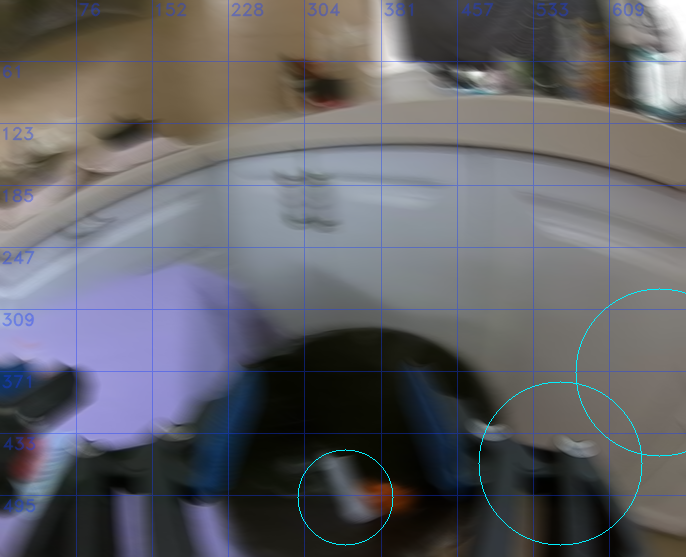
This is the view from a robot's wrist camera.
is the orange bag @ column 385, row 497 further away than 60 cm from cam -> no
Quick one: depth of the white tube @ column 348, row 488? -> approx. 30.5 cm
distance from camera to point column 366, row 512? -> approx. 27.5 cm
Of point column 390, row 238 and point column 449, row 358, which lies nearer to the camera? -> point column 449, row 358
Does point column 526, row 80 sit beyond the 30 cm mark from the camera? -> yes
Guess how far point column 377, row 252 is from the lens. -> approx. 55.7 cm
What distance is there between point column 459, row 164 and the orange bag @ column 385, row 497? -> approx. 41.3 cm
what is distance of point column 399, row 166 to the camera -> approx. 44.5 cm
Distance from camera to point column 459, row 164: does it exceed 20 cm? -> yes
